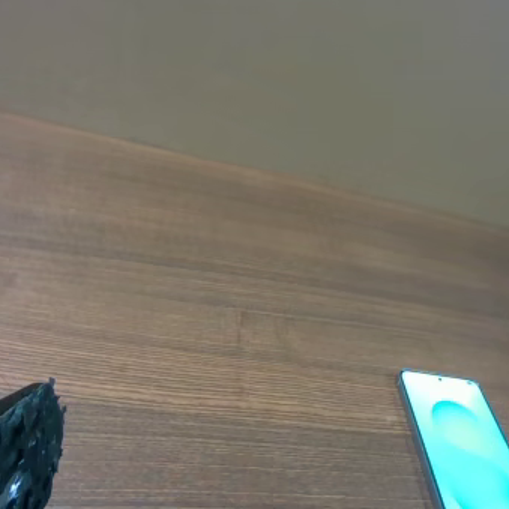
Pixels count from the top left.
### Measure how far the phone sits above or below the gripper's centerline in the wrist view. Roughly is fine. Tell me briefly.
Shift 20 cm down to line up.

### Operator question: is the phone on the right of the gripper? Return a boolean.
True

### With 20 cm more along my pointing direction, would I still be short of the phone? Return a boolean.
False

